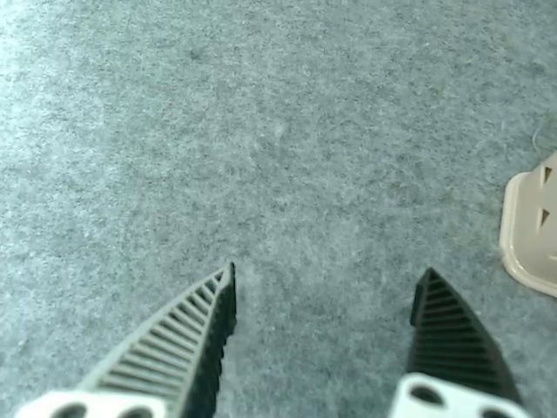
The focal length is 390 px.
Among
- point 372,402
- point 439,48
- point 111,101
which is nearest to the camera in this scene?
point 372,402

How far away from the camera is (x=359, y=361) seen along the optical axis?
0.530 ft

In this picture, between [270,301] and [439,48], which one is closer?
[270,301]

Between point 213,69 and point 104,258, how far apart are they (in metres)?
0.11

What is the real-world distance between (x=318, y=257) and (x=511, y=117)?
0.14 meters

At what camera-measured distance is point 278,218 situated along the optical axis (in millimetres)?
183

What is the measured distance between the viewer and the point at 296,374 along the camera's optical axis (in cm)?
15.8

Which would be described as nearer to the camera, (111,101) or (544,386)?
(544,386)

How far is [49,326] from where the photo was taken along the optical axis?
6.13 inches

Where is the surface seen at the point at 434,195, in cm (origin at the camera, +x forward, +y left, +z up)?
(19.6, -8.1, 0.5)

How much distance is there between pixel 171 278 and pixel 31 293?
0.06 meters

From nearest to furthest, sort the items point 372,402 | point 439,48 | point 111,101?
1. point 372,402
2. point 111,101
3. point 439,48

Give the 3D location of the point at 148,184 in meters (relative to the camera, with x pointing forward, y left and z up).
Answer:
(0.183, 0.056, 0.010)

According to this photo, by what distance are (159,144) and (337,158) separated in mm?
88

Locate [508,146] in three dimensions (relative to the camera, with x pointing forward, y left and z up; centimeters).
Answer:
(21.3, -12.8, 3.1)

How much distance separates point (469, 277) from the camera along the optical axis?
0.18 metres

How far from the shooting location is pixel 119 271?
6.55 inches

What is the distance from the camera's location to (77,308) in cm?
15.9

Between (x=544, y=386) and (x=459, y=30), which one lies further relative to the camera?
(x=459, y=30)

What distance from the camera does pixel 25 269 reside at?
163mm

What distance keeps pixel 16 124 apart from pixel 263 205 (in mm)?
123

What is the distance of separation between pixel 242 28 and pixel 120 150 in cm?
10.0

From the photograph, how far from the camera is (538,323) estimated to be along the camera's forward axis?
174 mm
